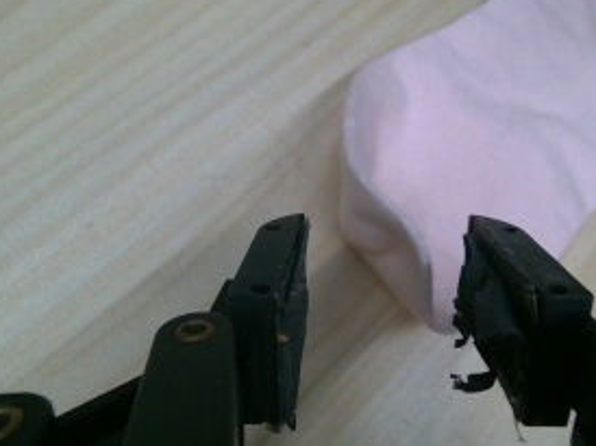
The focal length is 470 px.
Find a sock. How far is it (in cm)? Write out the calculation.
Location: (516, 116)
Endpoints: (466, 18), (594, 210)
Size in the image = √((594 - 466)² + (210 - 18)²) = 231 px
Physical size ≈ 7.8 cm
Depth = focal length · physical size / size in the image = 470 · 7.8 / 231 = 15.9 cm
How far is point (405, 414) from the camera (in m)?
0.126
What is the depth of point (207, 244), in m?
0.126
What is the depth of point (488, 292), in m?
0.084
